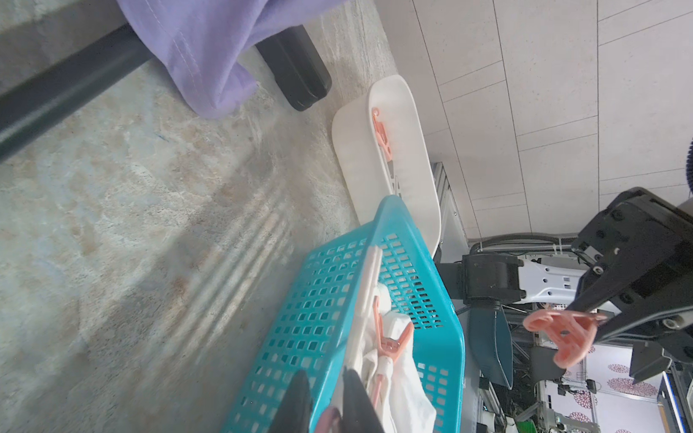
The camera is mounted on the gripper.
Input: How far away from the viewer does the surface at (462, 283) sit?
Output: In camera coordinates, the surface at (462, 283) has a depth of 20.0 inches.
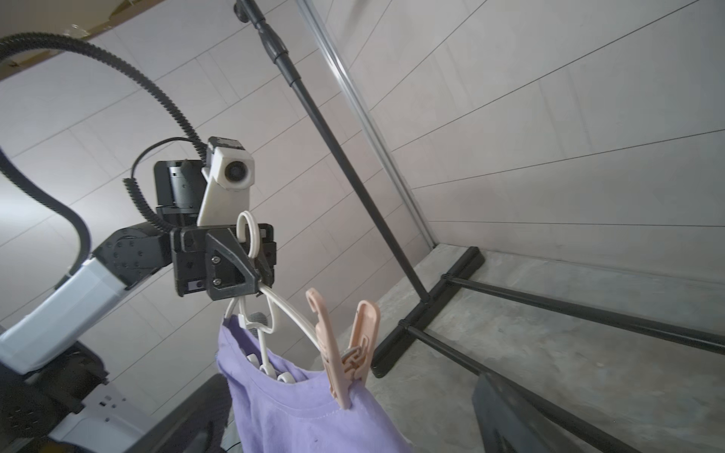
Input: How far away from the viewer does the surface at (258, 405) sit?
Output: In camera coordinates, the surface at (258, 405) has a depth of 9.6 inches.
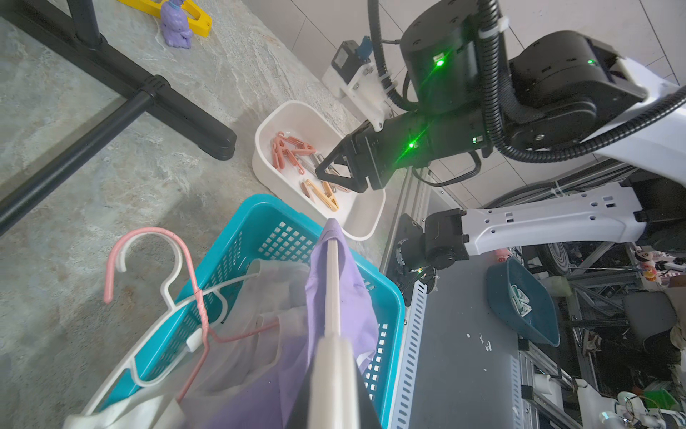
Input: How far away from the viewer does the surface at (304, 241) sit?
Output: In camera coordinates, the surface at (304, 241) has a depth of 12.6 inches.
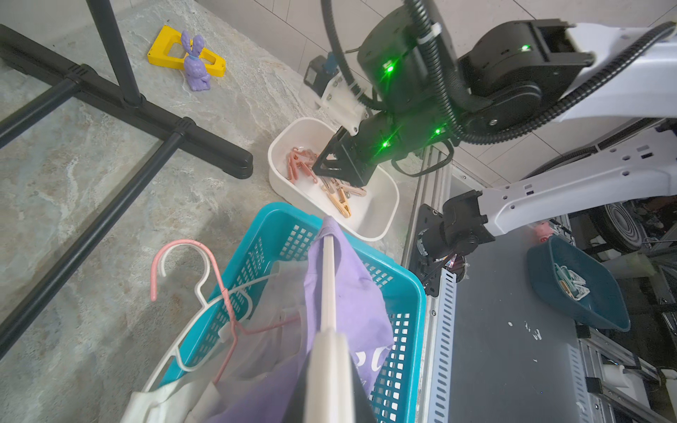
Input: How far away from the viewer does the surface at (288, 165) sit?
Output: In camera coordinates, the surface at (288, 165) has a depth of 18.0 inches.
